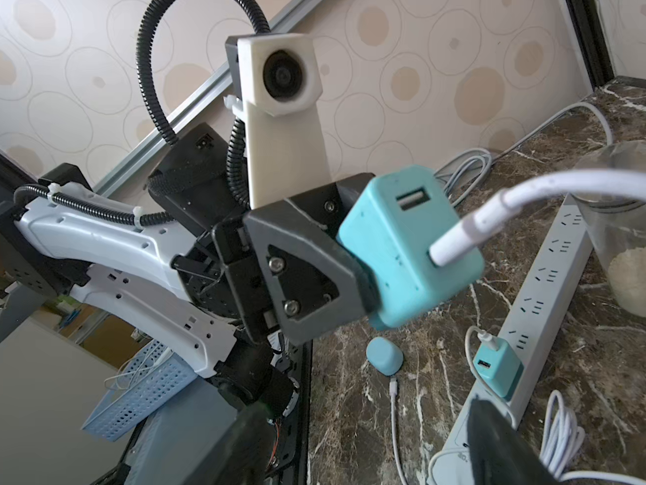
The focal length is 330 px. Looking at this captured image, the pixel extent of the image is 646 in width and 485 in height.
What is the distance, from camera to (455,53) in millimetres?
598

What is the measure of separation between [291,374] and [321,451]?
0.516ft

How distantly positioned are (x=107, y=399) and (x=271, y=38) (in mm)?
1072

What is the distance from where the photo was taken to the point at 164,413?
87.5 cm

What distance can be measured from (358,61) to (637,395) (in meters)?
0.600

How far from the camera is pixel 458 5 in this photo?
0.561 metres

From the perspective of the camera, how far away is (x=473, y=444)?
0.274ft

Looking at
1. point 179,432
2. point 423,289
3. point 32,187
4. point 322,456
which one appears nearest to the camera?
point 423,289

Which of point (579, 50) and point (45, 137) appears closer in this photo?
point (579, 50)

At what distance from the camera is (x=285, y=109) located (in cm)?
16.8

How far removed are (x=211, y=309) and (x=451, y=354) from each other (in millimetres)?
297

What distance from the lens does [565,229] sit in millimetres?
380

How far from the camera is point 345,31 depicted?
0.587 meters

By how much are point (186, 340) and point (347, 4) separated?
561mm

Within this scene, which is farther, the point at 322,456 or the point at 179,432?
the point at 179,432

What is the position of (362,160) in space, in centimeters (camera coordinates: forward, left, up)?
(70.2, -8.8, 16.5)

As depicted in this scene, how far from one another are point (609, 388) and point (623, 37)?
57.6 centimetres

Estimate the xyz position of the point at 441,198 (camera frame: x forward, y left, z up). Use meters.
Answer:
(0.100, -0.038, 0.013)

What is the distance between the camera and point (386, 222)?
9.6 cm

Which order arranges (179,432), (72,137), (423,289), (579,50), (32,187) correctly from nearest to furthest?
(423,289) < (32,187) < (579,50) < (72,137) < (179,432)

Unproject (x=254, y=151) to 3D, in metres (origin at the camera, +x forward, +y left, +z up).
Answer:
(0.170, 0.033, 0.042)

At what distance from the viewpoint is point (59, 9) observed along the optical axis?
587mm
